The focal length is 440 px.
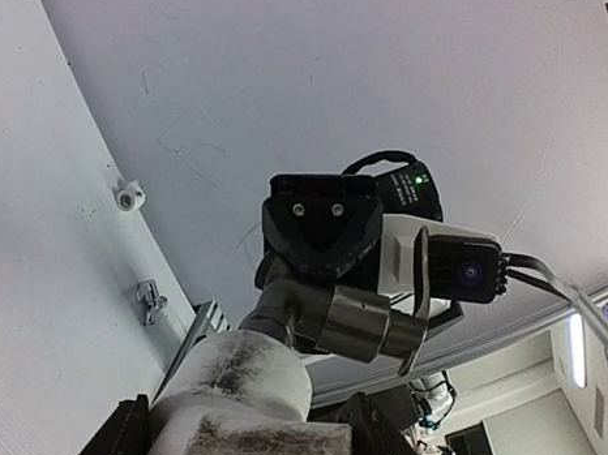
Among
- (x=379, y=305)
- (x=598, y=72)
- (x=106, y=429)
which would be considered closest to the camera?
(x=106, y=429)

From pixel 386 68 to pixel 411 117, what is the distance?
9.4 centimetres

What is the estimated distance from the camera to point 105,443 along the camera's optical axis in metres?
0.070

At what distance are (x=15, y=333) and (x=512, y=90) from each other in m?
0.825

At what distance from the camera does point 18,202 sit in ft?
1.608

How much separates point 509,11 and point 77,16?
780mm

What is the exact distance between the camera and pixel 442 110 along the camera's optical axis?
0.719 meters

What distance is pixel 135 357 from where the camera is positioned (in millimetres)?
625

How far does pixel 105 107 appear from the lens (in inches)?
29.20

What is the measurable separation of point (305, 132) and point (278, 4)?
0.225 meters

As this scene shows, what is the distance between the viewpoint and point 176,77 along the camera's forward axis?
2.381ft

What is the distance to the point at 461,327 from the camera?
880 mm

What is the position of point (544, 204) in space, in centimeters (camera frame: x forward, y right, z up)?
(76.6, 46.1, 3.7)

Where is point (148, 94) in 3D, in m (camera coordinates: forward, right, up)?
(0.738, -0.278, 0.238)

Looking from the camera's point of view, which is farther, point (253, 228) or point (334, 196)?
point (253, 228)

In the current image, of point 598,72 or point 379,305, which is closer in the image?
point 379,305

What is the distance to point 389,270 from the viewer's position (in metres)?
0.263

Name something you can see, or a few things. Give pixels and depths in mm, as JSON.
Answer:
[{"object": "faucet", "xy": [349, 317], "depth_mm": 227}]
